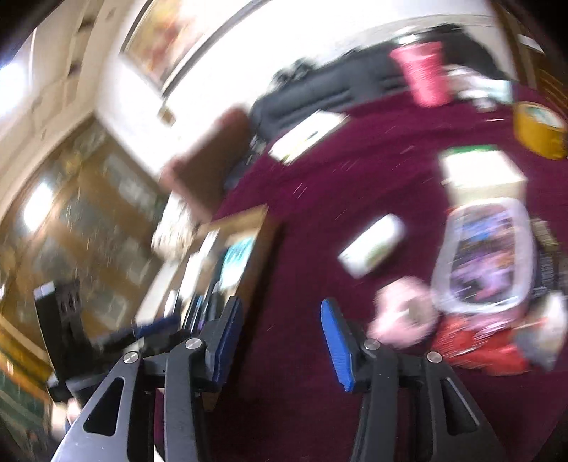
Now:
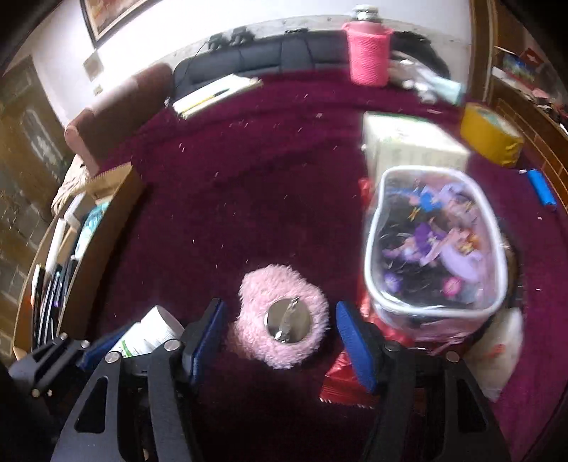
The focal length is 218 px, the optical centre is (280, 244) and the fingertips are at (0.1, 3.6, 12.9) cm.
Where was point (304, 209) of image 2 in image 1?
[413, 237]
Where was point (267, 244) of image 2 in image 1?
[391, 266]
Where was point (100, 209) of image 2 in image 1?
[241, 245]
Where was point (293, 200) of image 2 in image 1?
[405, 231]
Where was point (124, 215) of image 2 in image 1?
[266, 249]
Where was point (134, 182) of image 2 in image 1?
[270, 222]
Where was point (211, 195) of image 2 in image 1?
[341, 231]
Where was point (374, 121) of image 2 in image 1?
[455, 159]
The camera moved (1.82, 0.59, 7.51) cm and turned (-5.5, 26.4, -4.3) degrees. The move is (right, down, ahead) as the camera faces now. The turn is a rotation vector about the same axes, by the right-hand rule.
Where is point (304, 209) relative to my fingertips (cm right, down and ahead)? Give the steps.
Same point in image 1: (413, 237)
Lens distortion: too large to triangulate
Depth ≈ 17.1 cm
Right of the camera = (x − centre x) × depth ÷ focal length = (304 − 280) × 17.1 ÷ 218 = 1.9 cm
Down from the camera = (y − centre y) × depth ÷ focal length = (209 − 244) × 17.1 ÷ 218 = -2.7 cm
From the fingertips = (right, down, depth) − fingertips = (1.9, -2.7, 17.1) − (0.1, 3.6, 12.9) = (1.8, -6.3, 4.2) cm
Between the fingers? no
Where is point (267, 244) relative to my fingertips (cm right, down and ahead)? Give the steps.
Same point in image 1: (391, 266)
Lens distortion: too large to triangulate
Depth ≈ 15.9 cm
Right of the camera = (x − centre x) × depth ÷ focal length = (267 − 280) × 15.9 ÷ 218 = -0.9 cm
Down from the camera = (y − centre y) × depth ÷ focal length = (244 − 244) × 15.9 ÷ 218 = 0.0 cm
From the fingertips = (right, down, depth) − fingertips = (-0.9, 0.0, 15.9) − (0.1, 3.6, 12.9) = (-1.0, -3.6, 3.0) cm
Between the fingers? no
